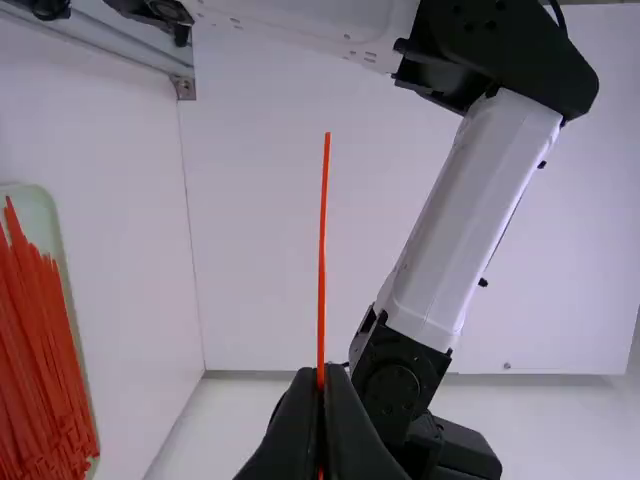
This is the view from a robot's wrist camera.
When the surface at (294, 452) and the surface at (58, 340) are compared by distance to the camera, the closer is the surface at (294, 452).
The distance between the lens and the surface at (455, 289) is 272 millimetres.
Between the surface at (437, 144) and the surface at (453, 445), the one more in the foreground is the surface at (453, 445).
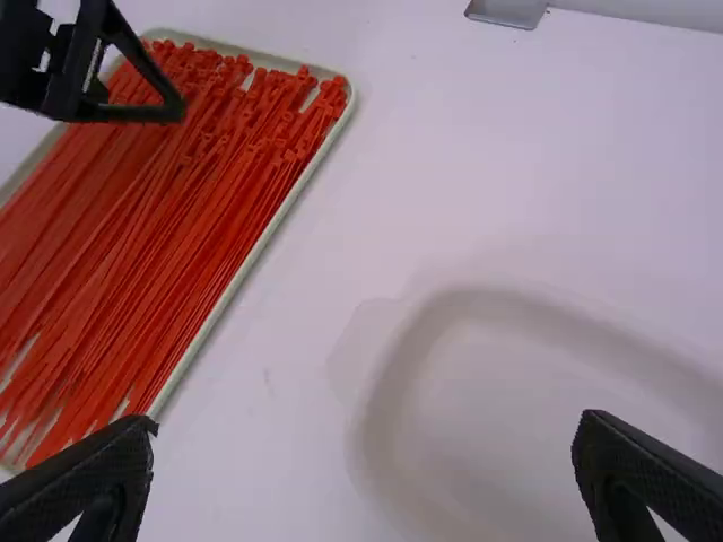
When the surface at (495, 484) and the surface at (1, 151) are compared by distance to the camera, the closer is the surface at (495, 484).
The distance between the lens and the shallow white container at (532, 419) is 248 millimetres.
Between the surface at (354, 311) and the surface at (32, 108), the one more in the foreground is the surface at (32, 108).
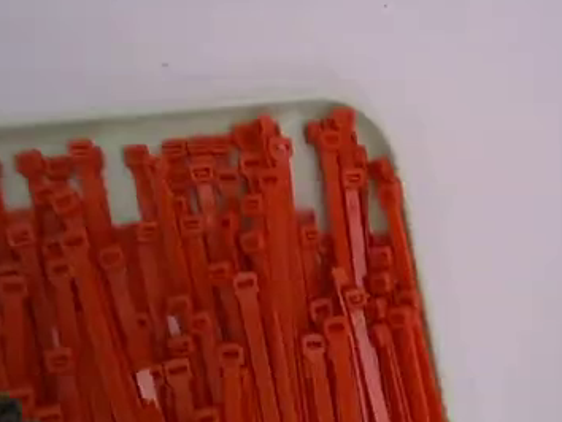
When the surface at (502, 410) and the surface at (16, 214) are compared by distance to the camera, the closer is the surface at (16, 214).
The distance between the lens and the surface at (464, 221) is 281 millimetres.
